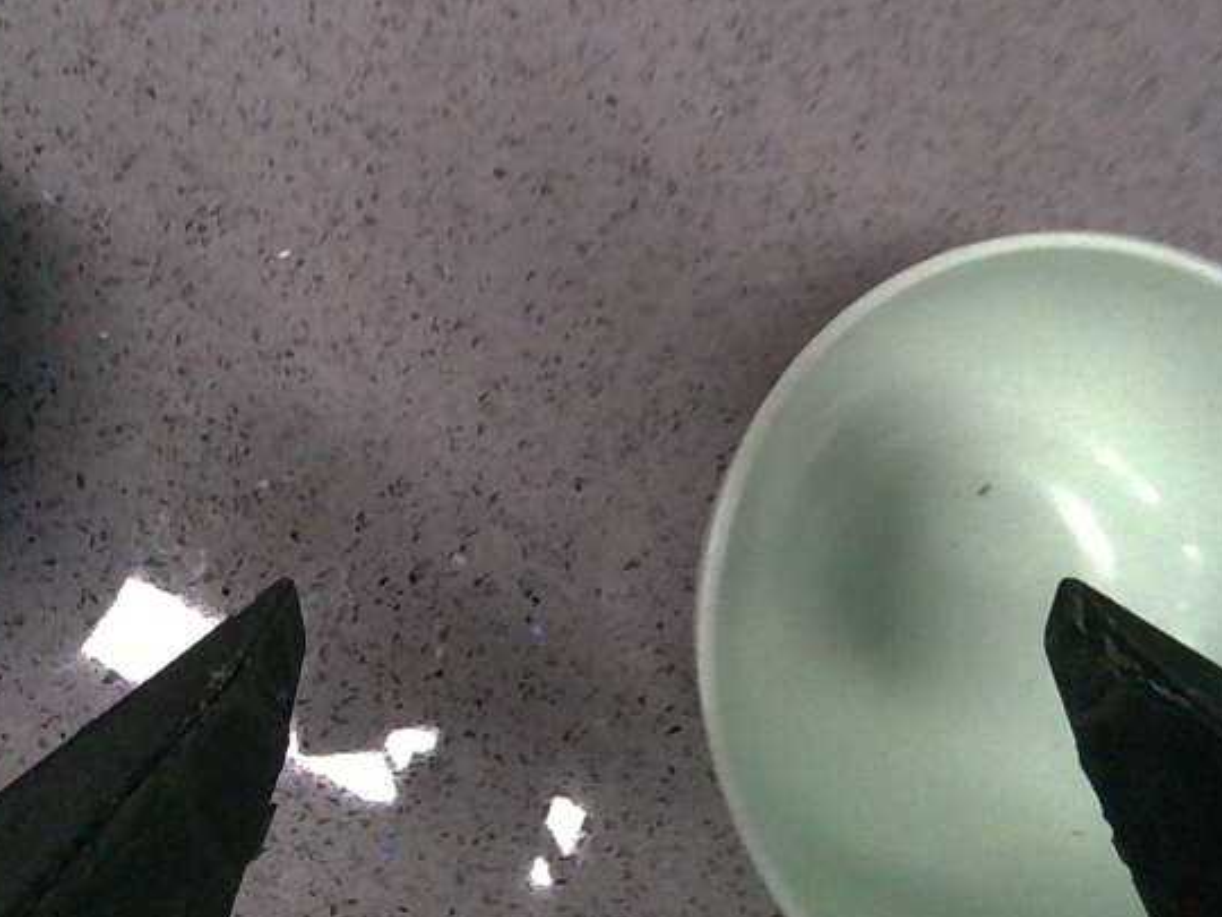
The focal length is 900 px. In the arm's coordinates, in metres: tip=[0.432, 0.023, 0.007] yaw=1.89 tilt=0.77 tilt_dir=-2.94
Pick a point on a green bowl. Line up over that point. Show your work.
Green bowl: pixel (1039, 410)
Where the gripper would land: (571, 610)
Gap right in the picture: about 0.091 m
Gap up in the picture: about 0.040 m
Picture right, in the arm's axes = (cos(yaw), sin(yaw)) = (cos(1.89), sin(1.89)) = (-0.314, 0.949)
Picture up, in the arm's axes = (-sin(yaw), cos(yaw)) = (-0.949, -0.314)
Move = gap right * picture right + gap up * picture up = 0.091 * (-0.314, 0.949) + 0.040 * (-0.949, -0.314) = (-0.067, 0.074) m
Goal = tip + move = (0.432, 0.023) + (-0.067, 0.074) = (0.365, 0.097) m
Length of the move = sqrt((-0.067)^2 + 0.074^2) = 0.100 m
Already lined up (within 0.02 m)? 0.100 >= 0.02, so no
